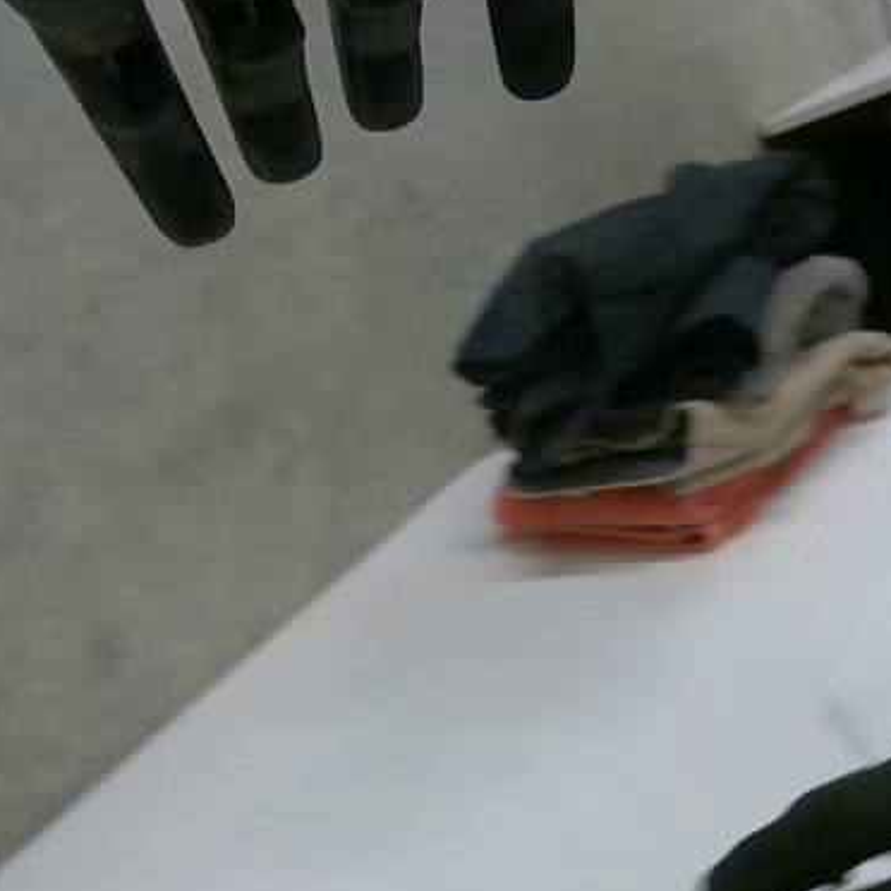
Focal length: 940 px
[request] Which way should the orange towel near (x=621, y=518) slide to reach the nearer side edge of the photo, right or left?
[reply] right
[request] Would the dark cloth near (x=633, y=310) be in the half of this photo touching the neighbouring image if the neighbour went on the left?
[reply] no
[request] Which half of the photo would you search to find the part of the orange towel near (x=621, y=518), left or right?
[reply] right
